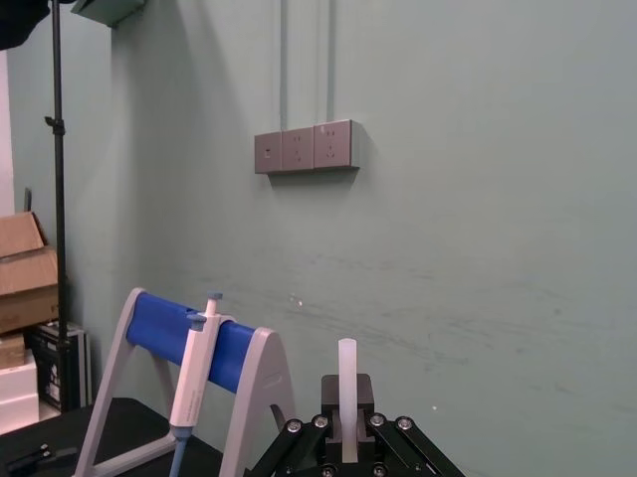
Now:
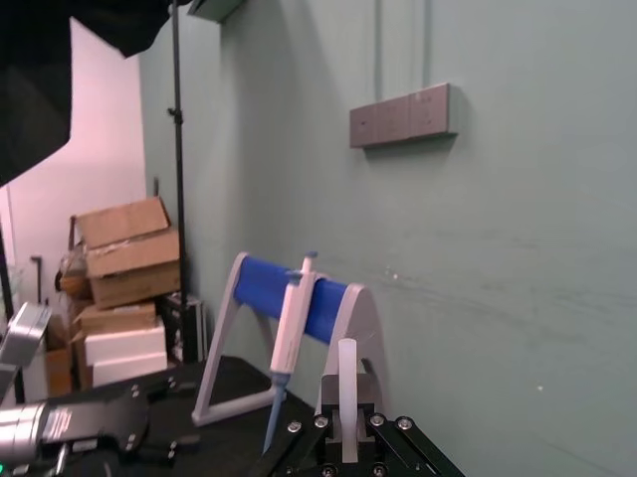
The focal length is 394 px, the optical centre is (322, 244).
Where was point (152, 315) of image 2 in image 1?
[20, 350]
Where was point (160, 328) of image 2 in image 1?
[31, 364]
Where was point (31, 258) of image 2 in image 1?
out of view
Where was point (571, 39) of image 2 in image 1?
[455, 93]
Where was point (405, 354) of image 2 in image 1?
[310, 381]
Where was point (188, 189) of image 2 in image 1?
[70, 204]
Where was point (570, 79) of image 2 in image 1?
[455, 128]
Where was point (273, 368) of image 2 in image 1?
[173, 420]
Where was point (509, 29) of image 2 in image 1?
[404, 76]
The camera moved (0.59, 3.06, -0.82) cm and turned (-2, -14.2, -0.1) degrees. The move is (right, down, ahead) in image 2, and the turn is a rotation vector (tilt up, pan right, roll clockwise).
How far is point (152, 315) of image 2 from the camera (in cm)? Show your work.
Match in image 1: (20, 350)
Lens distortion: small
Without the rotation = (20, 350) rotated by (2, 14.2, 0.1) degrees = (154, 322)
Parallax in y = 322 - 315 = 7 px, too small to triangulate
Depth ≈ 170.2 cm
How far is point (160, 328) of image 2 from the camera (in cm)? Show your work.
Match in image 1: (31, 364)
Lens distortion: small
Without the rotation = (31, 364) rotated by (2, 14.2, 0.1) degrees = (162, 334)
Parallax in y = 334 - 328 = 6 px, too small to triangulate
Depth ≈ 169.9 cm
